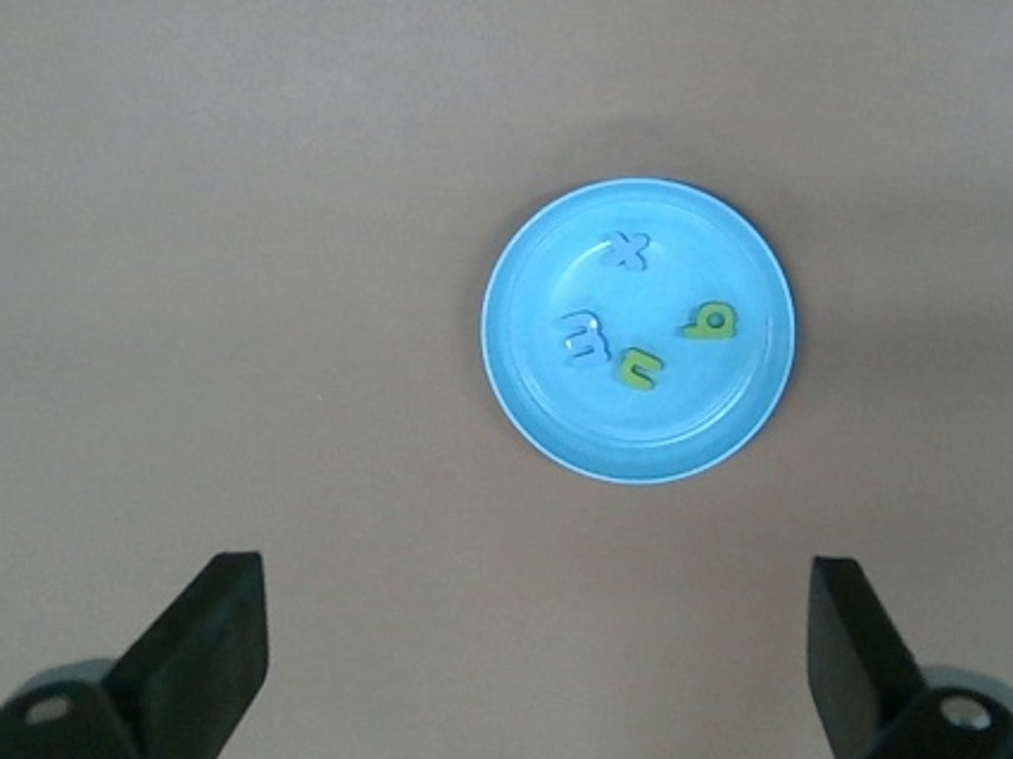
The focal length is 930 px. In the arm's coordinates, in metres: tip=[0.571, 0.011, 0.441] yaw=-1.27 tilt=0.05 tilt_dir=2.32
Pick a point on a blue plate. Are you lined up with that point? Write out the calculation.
Blue plate: pixel (638, 310)
Going straight down, the gripper lands at: (612, 279)
Error right in the picture ≈ 0.017 m
Error up in the picture ≈ -0.020 m
Picture right, in the arm's axes = (cos(yaw), sin(yaw)) = (cos(-1.27), sin(-1.27)) = (0.296, -0.955)
Picture up, in the arm's axes = (-sin(yaw), cos(yaw)) = (0.955, 0.296)
Move = error right * picture right + error up * picture up = 0.017 * (0.296, -0.955) + (-0.020) * (0.955, 0.296) = (-0.014, -0.022) m
Goal = tip + move = (0.571, 0.011) + (-0.014, -0.022) = (0.557, -0.011) m
Distance to move = sqrt((-0.014)^2 + (-0.022)^2) = 0.026 m
Lined up (within 0.02 m)? 0.026 >= 0.02, so no
